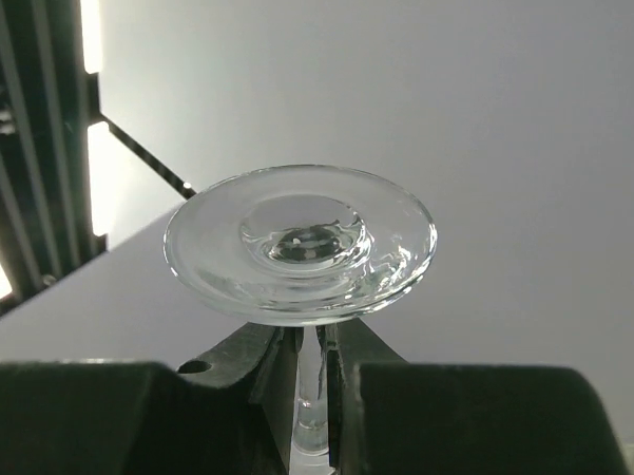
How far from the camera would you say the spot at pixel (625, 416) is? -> About 60.6 centimeters.
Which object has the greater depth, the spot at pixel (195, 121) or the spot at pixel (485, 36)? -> The spot at pixel (195, 121) is deeper.
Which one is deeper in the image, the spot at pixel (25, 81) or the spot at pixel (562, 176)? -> The spot at pixel (25, 81).
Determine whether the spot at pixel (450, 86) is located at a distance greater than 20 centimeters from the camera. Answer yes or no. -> yes
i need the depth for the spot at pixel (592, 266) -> The depth is 51.9 centimeters.
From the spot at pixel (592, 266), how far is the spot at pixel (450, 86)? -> roughly 29.3 centimeters
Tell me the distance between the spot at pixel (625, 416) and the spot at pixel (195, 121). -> Looks like 89.3 centimeters.
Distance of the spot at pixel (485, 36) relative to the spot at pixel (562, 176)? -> Best guess: 18.7 centimeters.
